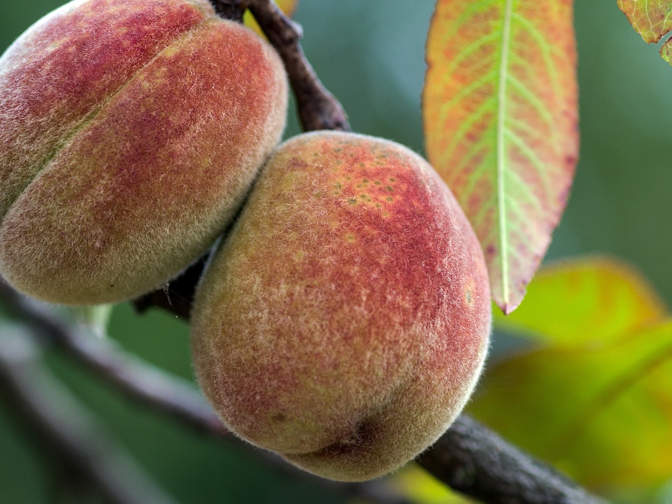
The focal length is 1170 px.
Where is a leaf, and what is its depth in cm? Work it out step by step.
Location: (586, 302)
Opposite edges: (497, 315), (657, 294)
Size in pixels = sqrt((657 - 497)^2 + (315 - 294)^2) = 161 px
Actual size ≈ 4.2 cm
Depth = focal length * actual size / size in pixels = 1170 * 4.2 / 161 = 30.5 cm
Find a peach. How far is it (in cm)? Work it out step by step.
Location: (344, 308)
Opposite edges: (322, 475), (366, 136)
Size in pixels = sqrt((366 - 322)^2 + (475 - 136)^2) = 342 px
Actual size ≈ 5.8 cm
Depth = focal length * actual size / size in pixels = 1170 * 5.8 / 342 = 19.8 cm
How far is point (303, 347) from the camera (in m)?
0.192
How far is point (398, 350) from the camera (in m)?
0.193
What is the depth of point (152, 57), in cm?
20.6
